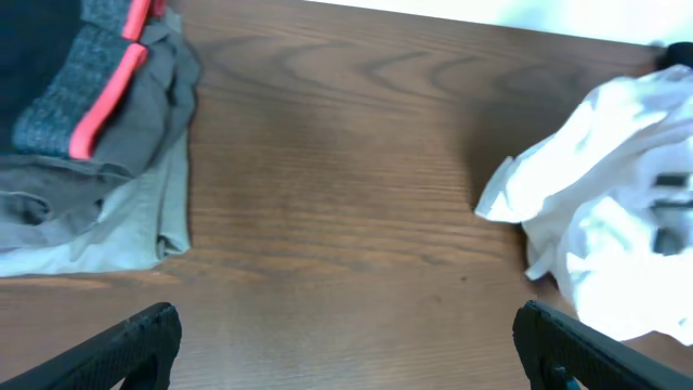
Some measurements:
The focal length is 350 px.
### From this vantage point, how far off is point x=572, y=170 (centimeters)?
~30.9 centimeters

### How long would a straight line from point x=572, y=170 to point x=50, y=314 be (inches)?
~18.3 inches

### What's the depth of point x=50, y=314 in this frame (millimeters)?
~291 millimeters

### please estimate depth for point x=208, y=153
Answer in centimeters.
~36.6 centimeters

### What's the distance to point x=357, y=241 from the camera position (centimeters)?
~37.6 centimeters

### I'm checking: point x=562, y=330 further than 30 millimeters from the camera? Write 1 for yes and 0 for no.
1

